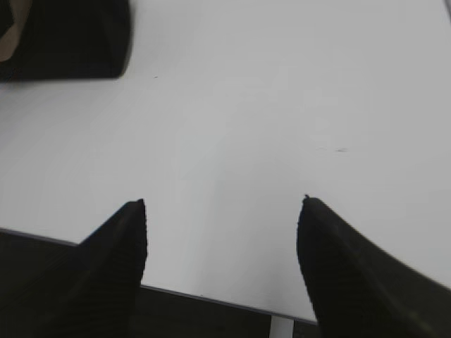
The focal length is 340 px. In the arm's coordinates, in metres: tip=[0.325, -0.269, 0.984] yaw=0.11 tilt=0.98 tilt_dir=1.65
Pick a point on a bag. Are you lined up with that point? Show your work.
Bag: at (63, 35)
Spot straight below the gripper: (210, 317)
Error right in the image ≈ -0.168 m
Error up in the image ≈ 0.285 m
Image right, in the arm's axes = (cos(yaw), sin(yaw)) = (cos(0.11), sin(0.11)) = (0.994, 0.110)
Image up, in the arm's axes = (-sin(yaw), cos(yaw)) = (-0.110, 0.994)
Move = error right × image right + error up × image up = -0.168 × (0.994, 0.110) + 0.285 × (-0.110, 0.994) = (-0.198, 0.265) m
Target = tip + move = (0.325, -0.269) + (-0.198, 0.265) = (0.127, -0.004) m
Distance to move = √((-0.198)² + 0.265²) = 0.331 m
Lined up (within 0.02 m)? 0.331 ≥ 0.02, so no
